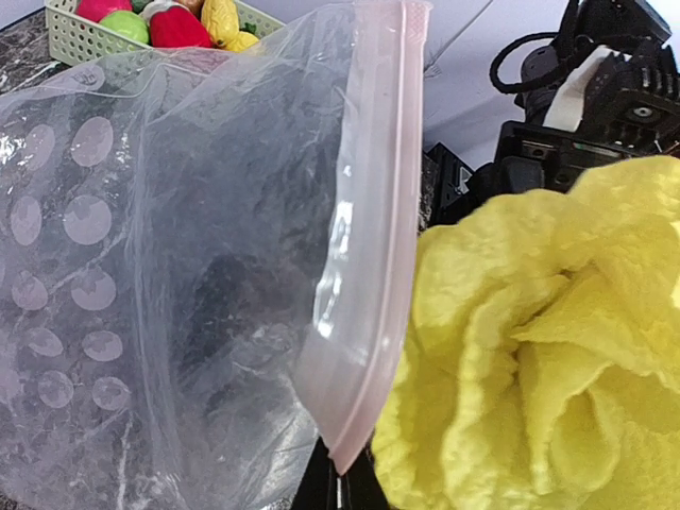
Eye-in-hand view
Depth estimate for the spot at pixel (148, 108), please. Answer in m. 0.305 meters
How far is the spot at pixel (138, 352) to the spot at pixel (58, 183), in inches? 7.0 inches
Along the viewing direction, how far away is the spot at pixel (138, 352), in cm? 24.7 centimeters
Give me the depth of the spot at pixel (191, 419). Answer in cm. 24.0 centimeters
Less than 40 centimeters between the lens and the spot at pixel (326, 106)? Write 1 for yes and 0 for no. 1
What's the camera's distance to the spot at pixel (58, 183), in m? 0.270 meters
